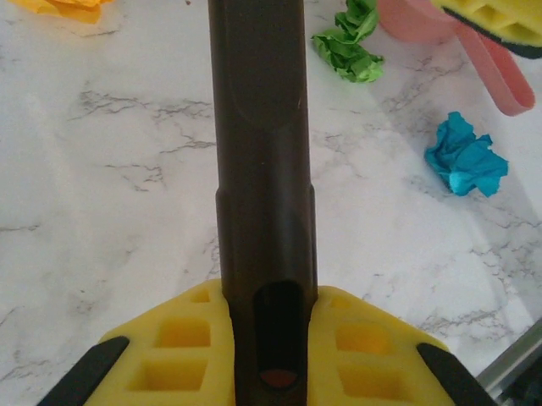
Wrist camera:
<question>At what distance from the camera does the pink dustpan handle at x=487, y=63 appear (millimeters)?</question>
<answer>237 mm</answer>
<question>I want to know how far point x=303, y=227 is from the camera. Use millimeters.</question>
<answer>77 mm</answer>
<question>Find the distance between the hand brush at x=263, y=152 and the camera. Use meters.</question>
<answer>0.071 m</answer>
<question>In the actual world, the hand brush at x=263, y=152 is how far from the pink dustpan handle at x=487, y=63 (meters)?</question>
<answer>0.246 m</answer>
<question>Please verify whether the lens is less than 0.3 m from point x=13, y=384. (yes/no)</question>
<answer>yes</answer>
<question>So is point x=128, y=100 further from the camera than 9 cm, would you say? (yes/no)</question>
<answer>yes</answer>
